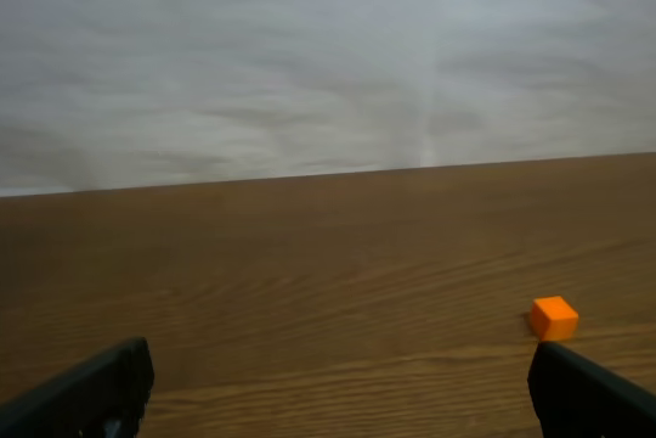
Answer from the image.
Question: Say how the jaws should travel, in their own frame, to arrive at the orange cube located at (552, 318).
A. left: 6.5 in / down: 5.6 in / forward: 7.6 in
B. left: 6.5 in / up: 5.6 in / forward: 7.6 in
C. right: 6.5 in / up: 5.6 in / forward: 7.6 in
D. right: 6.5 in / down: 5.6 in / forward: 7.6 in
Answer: D.

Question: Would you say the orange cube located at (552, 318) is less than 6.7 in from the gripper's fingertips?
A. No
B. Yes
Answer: A.

